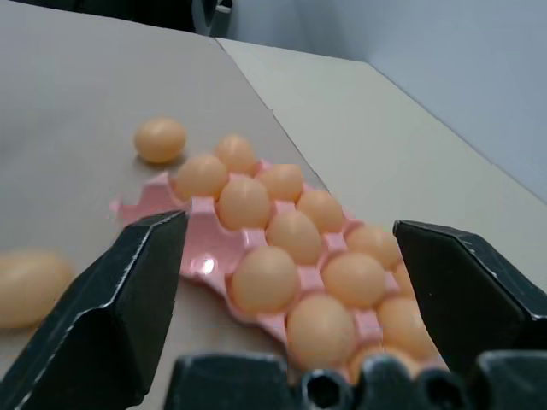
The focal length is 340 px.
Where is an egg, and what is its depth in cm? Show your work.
Position in the image: (160, 138)
Edges: (138, 151), (184, 128)
Span in the image = √((184 − 138)² + (151 − 128)²) = 51 px
Physical span ≈ 4.5 cm
Depth = focal length × physical span ÷ span in the image = 340 × 4.5 ÷ 51 = 30.0 cm
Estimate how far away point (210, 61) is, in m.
0.539
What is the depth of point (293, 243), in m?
0.220
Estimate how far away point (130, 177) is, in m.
0.292
